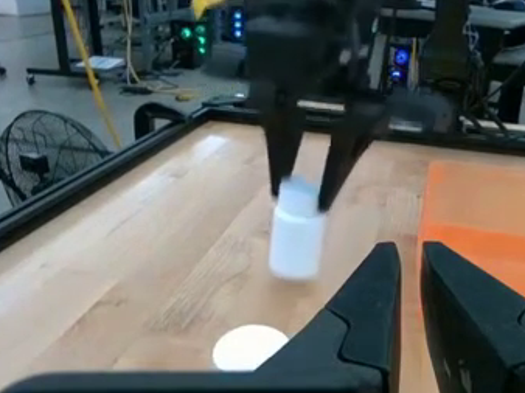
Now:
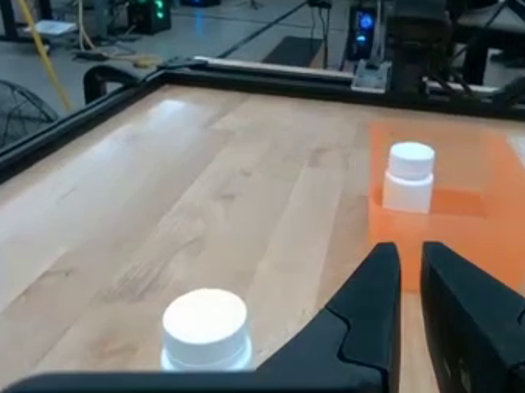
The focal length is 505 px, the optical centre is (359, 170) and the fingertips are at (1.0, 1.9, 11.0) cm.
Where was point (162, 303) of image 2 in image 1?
[207, 337]
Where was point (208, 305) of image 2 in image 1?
[255, 340]
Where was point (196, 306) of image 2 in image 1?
[241, 340]
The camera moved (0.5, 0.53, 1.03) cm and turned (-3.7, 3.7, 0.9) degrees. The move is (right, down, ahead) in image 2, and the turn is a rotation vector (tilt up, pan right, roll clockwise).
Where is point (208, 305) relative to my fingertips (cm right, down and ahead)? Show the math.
Match in image 1: (255, 340)
Lens distortion: small
With the camera's turn undone = (255, 340) rotated by (3.7, -3.7, -0.9) degrees = (225, 309)
Disparity in x = 225 - 208 = 17 px
Pixels from centre = 225 - 359 = -134 px
Depth = (focal length * move right - pixels from centre * move ahead) / disparity = (505 * 0.5 - (-134) * 1.03) / 17 = (252.5 - (-138.02)) / 17 = 390.52 / 17 = 23.0 cm
Right of the camera = (x - centre x) * depth / focal length = (208 - 359) * 23.0 / 505 = -6.9 cm
Down from the camera = (y - centre y) * depth / focal length = (305 - 170) * 23.0 / 505 = 6.1 cm
From the fingertips = (right, down, depth) - fingertips = (-6.9, 6.1, 23.0) - (1.0, 1.9, 11.0) = (-7.9, 4.2, 12.0) cm
Between the fingers? no
